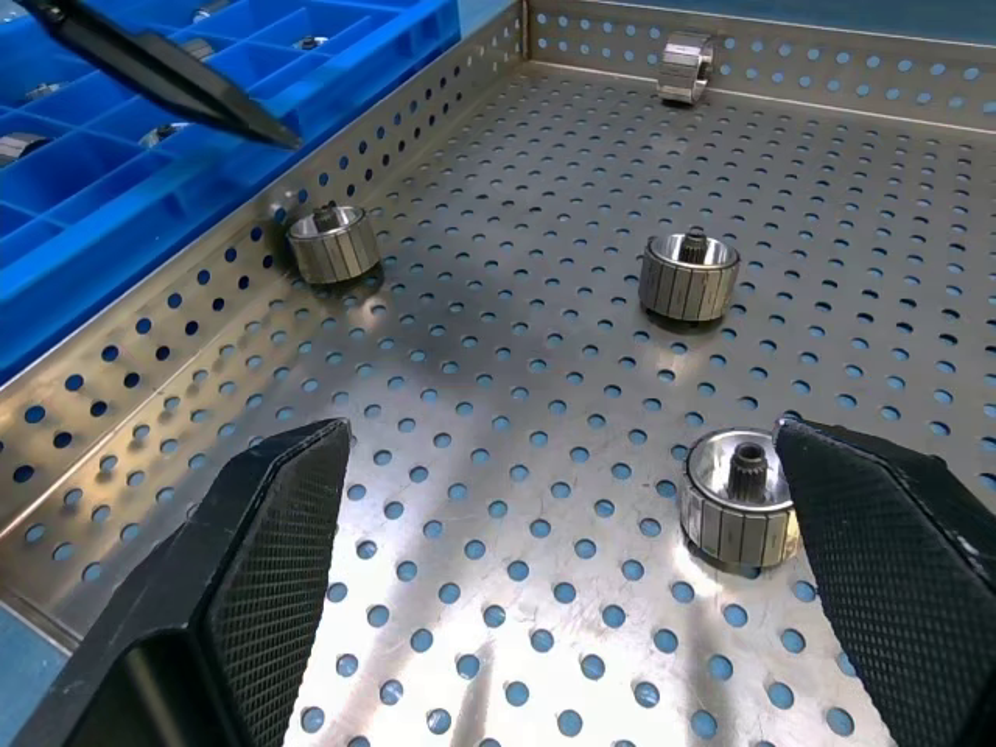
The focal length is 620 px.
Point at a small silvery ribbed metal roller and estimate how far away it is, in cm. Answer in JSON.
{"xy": [690, 268], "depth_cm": 22.4}
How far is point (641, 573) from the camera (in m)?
0.183
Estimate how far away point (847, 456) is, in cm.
8.3
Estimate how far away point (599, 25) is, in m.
0.393
